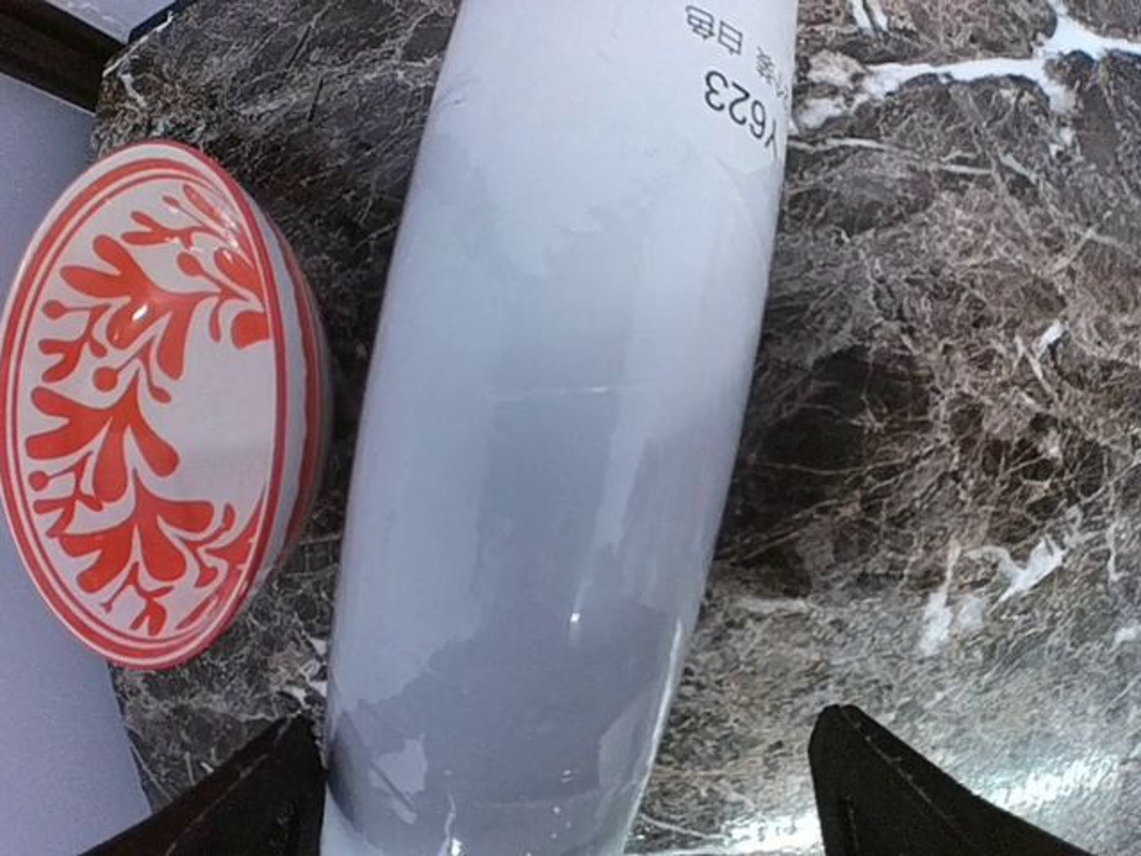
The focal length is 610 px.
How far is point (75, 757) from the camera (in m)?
0.187
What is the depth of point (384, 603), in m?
0.078
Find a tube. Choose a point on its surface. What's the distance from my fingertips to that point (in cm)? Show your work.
Where the fingertips would meet: pixel (570, 754), depth ≈ 9.2 cm
Tube: pixel (567, 334), depth ≈ 7.3 cm
Ahead = object depth - fingertip depth = 7.3 - 9.2 = -1.9 cm
Right of the fingertips ≈ -0.1 cm
Down from the fingertips ≈ -6.5 cm
Total distance = sqrt(ahead^2 + right^2 + down^2) = sqrt((-1.9)^2 + (-0.1)^2 + (-6.5)^2) = 6.8 cm
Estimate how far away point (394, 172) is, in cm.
15.1
